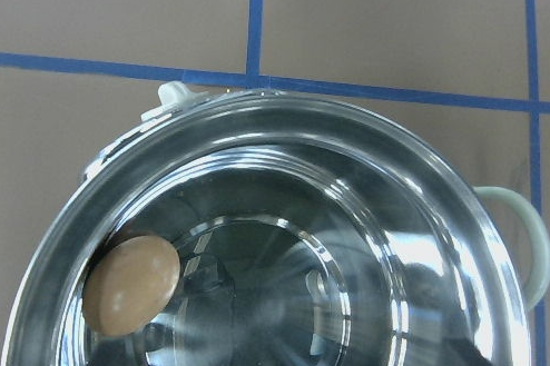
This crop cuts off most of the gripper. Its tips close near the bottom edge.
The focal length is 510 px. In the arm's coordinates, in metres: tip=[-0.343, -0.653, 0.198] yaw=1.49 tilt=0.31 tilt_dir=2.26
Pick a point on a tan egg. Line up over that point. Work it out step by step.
Tan egg: at (131, 284)
Going straight down, the gripper lands at: (201, 288)
Error right in the picture ≈ -0.043 m
Error up in the picture ≈ 0.009 m
Picture right, in the arm's axes = (cos(yaw), sin(yaw)) = (cos(1.49), sin(1.49)) = (0.081, 0.997)
Picture up, in the arm's axes = (-sin(yaw), cos(yaw)) = (-0.997, 0.081)
Move = error right * picture right + error up * picture up = -0.043 * (0.081, 0.997) + 0.009 * (-0.997, 0.081) = (-0.012, -0.042) m
Goal = tip + move = (-0.343, -0.653) + (-0.012, -0.042) = (-0.355, -0.695) m
Length of the move = sqrt((-0.012)^2 + (-0.042)^2) = 0.044 m
Lined up to begin with (within 0.02 m)? 0.044 >= 0.02, so no
